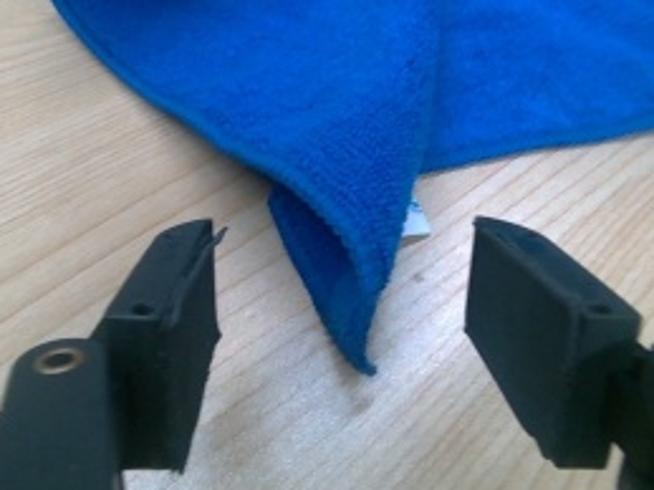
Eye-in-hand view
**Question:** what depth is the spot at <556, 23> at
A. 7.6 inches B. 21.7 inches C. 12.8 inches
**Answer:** A

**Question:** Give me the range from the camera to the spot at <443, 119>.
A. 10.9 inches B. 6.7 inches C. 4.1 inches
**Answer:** B

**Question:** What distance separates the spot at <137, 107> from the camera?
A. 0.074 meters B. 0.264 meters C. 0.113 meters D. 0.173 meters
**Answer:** D

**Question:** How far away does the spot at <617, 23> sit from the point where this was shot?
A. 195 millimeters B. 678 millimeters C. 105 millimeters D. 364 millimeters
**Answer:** A

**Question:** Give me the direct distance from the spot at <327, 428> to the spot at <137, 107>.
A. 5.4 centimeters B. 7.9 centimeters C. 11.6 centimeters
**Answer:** C

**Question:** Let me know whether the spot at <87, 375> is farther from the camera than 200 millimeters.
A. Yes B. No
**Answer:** B

